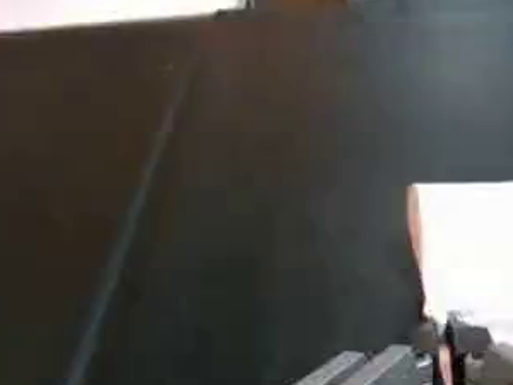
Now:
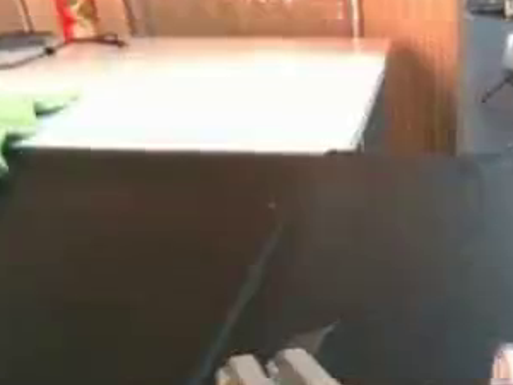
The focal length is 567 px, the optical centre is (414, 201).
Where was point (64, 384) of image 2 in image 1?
[18, 232]
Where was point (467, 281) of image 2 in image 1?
[357, 108]
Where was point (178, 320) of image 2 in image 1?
[107, 172]
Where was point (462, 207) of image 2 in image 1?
[349, 49]
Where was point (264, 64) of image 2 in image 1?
out of view
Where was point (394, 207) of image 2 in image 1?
[286, 56]
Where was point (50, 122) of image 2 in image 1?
out of view
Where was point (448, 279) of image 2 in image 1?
[341, 108]
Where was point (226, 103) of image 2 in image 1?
out of view
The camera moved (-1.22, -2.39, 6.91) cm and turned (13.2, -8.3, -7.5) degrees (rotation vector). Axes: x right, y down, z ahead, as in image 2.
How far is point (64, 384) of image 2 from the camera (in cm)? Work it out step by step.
In image 1: (18, 232)
Lens distortion: small
Without the rotation = (18, 232) rotated by (-13.2, 8.3, 7.5) degrees = (112, 313)
Shift in y = 313 - 384 = -71 px
Pixels from centre = 313 - 201 = 112 px
Depth = (focal length * move down - pixels from centre * move ahead) / shift = (567 * (-2.39) - 112 * 6.91) / (-71) = (-1355.13 - 773.92) / (-71) = -2129.05 / (-71) = 30.0 cm
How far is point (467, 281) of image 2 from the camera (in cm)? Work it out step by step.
In image 1: (357, 108)
Lens distortion: small
Without the rotation = (357, 108) rotated by (-13.2, 8.3, 7.5) degrees = (444, 238)
Shift in y = 238 - 281 = -43 px
Pixels from centre = 238 - 201 = 37 px
Depth = (focal length * move down - pixels from centre * move ahead) / shift = (567 * (-2.39) - 37 * 6.91) / (-43) = (-1355.13 - 255.67) / (-43) = -1610.8 / (-43) = 37.5 cm
